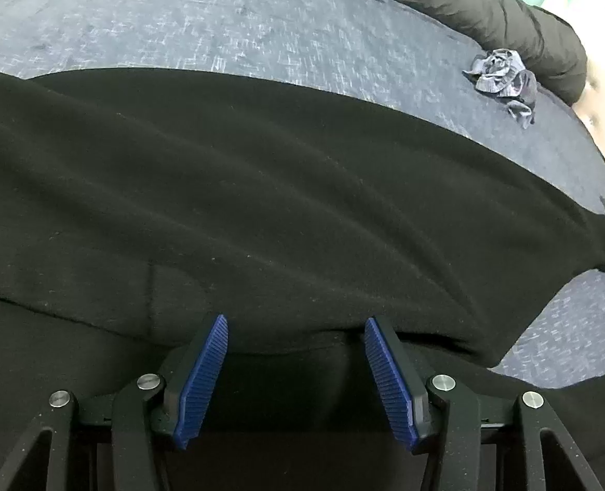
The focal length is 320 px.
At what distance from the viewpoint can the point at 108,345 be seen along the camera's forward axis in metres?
0.108

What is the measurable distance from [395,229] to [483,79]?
0.433 metres

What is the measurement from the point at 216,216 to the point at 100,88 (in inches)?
5.02

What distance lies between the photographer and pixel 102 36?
200 millimetres

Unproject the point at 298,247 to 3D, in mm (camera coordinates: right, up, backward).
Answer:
(-2, -1, -158)

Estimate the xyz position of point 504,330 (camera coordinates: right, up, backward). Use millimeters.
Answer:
(147, -63, -193)

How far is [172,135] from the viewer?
16.2 centimetres

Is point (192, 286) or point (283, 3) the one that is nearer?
point (192, 286)

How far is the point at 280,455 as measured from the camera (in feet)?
0.371

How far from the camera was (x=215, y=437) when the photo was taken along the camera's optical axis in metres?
0.109

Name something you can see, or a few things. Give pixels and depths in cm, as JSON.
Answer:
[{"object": "black garment", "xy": [242, 202], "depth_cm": 15.7}, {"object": "bed", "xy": [201, 15], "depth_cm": 25.8}]

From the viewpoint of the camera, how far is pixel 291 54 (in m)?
0.271

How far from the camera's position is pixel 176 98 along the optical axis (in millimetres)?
178

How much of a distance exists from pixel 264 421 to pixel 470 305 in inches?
5.60

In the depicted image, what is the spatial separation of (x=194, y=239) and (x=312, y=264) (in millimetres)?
57

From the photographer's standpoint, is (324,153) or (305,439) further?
(324,153)

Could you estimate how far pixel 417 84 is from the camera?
0.345 meters
